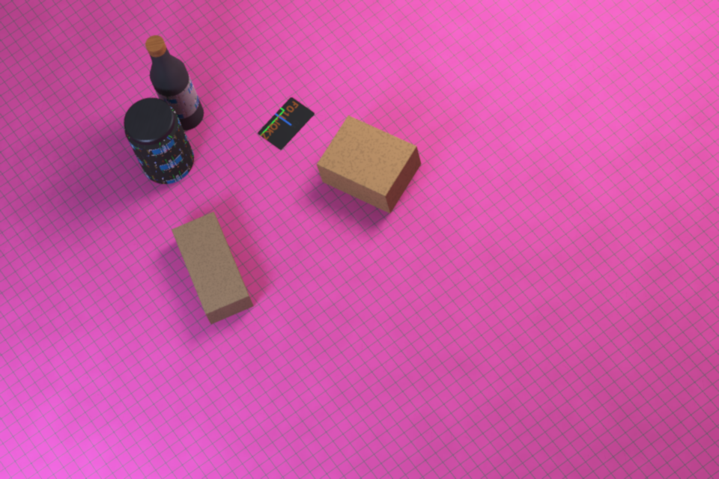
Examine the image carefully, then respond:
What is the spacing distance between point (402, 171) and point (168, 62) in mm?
409

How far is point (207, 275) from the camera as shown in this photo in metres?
3.450

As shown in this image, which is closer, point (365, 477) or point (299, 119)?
point (365, 477)

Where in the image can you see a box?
[212,268]

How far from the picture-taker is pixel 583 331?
11.026ft

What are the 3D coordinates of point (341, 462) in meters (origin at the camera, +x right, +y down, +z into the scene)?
(-0.028, 0.340, 3.324)

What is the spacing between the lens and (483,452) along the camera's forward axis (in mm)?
3298

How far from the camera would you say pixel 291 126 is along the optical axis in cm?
359.4

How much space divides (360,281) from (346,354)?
4.93 inches

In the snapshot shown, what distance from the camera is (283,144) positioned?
3.581 metres

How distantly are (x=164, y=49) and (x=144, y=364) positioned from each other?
1.630 feet

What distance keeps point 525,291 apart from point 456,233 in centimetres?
15.2

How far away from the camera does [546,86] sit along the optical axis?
140.08 inches

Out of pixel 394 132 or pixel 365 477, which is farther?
pixel 394 132

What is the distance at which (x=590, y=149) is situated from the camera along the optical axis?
11.470 ft

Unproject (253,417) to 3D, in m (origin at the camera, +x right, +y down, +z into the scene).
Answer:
(-0.164, 0.275, 3.378)

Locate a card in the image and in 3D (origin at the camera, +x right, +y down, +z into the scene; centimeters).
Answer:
[286, 123], at (-12.0, -19.0, 359.7)

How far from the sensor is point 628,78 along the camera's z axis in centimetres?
354.2

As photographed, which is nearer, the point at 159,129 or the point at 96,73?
the point at 159,129
